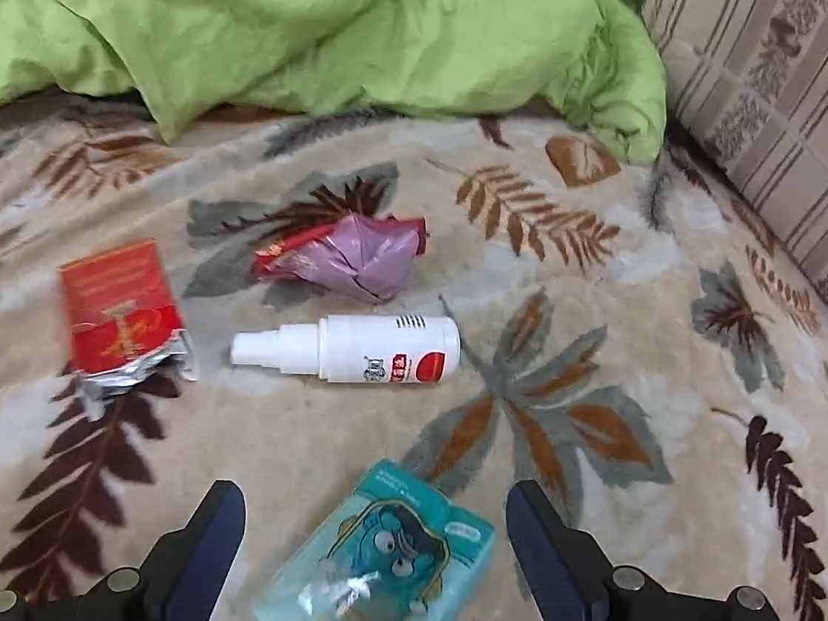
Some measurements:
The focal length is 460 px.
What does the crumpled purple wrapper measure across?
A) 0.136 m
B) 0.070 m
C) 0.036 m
C
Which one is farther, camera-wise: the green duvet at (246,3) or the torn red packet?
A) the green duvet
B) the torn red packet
A
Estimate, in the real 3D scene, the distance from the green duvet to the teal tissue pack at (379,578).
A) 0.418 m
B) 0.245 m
A
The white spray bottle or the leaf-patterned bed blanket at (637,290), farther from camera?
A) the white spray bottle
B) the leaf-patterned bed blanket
B
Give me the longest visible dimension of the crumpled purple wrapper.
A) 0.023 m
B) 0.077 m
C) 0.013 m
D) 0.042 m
B
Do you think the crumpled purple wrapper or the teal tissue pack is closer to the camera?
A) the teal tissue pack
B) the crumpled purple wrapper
A
